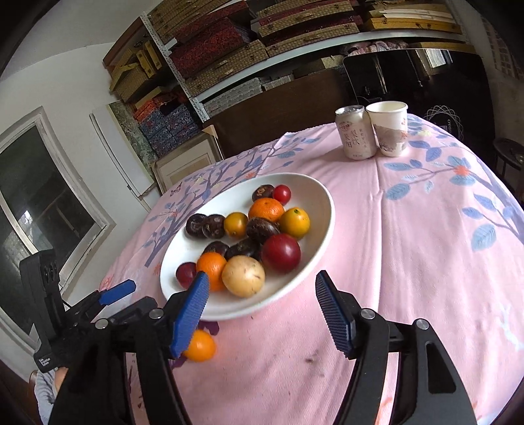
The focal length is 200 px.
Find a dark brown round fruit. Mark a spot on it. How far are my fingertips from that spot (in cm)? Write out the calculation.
Where the fingertips would meet: at (265, 278), depth ≈ 12.9 cm
Dark brown round fruit: at (193, 226), depth ≈ 31.6 cm
Forward = object depth - fingertip depth = 31.6 - 12.9 = 18.7 cm
Right of the fingertips ≈ -11.5 cm
Down from the fingertips ≈ -3.1 cm
Total distance = sqrt(forward^2 + right^2 + down^2) = sqrt(18.7^2 + (-11.5)^2 + (-3.1)^2) = 22.2 cm
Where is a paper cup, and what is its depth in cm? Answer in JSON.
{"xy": [388, 115], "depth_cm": 22.6}
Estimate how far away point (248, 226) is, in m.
0.226
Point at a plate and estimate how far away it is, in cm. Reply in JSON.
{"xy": [310, 195], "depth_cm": 27.3}
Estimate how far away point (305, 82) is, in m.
0.862
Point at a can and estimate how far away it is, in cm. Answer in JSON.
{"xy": [352, 120], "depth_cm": 27.3}
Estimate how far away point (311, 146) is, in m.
0.435
